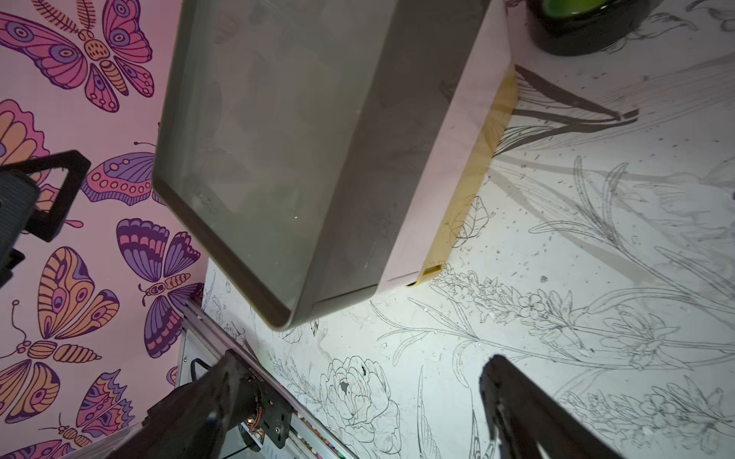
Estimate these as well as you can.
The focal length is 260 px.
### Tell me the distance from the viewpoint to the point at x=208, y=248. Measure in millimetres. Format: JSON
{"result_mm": 163}

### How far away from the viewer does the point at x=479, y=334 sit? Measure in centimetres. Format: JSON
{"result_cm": 26.8}

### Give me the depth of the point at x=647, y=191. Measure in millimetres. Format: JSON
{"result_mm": 202}

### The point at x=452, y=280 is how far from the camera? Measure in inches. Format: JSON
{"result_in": 11.2}

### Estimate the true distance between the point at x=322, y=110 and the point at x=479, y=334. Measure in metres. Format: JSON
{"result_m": 0.258}

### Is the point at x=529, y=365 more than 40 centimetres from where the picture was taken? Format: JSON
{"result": false}

